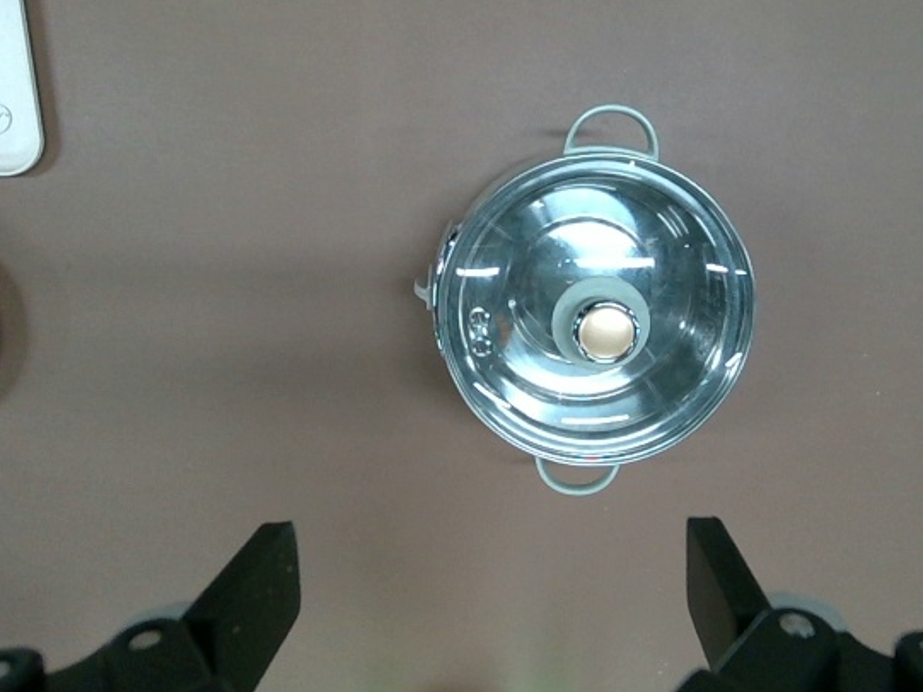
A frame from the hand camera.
Width-wise, the pot at pixel column 592, row 314 comes in at 24 centimeters.
From the lens, the pot at pixel column 592, row 314 is about 45 centimeters away.
